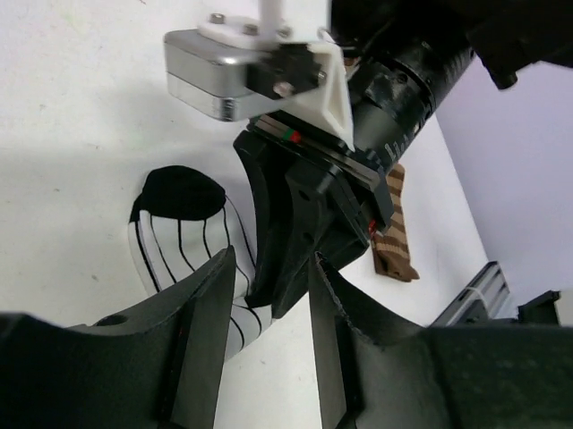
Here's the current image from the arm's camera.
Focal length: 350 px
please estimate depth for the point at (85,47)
217mm
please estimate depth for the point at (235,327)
206mm
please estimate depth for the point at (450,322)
471mm
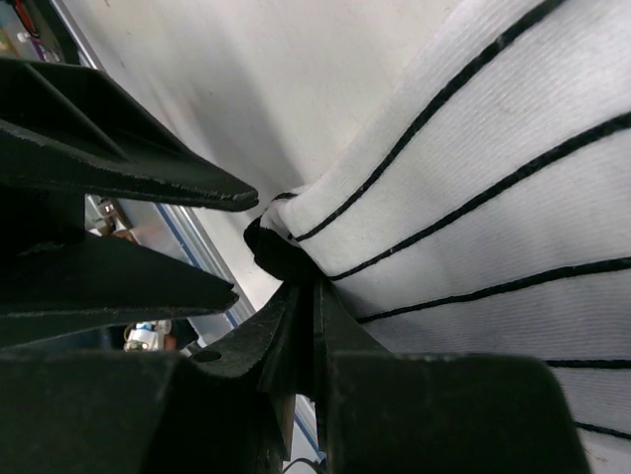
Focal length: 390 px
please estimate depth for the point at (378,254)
101mm
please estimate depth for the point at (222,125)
158mm
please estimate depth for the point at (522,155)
60mm
